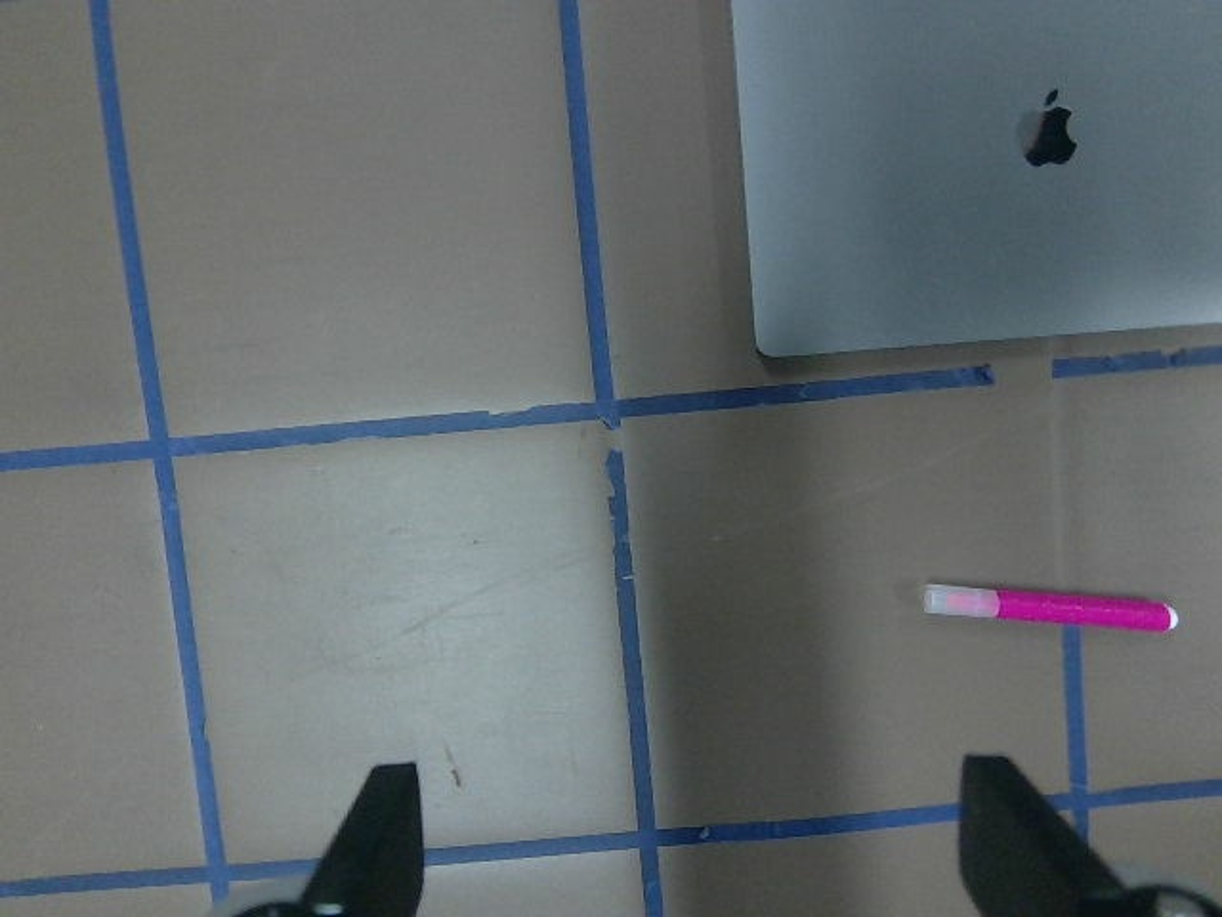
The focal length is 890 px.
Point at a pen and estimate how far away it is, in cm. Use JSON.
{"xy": [1051, 606], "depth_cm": 47.7}
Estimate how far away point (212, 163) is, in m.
0.465
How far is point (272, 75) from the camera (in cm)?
46.1
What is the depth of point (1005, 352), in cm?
47.4
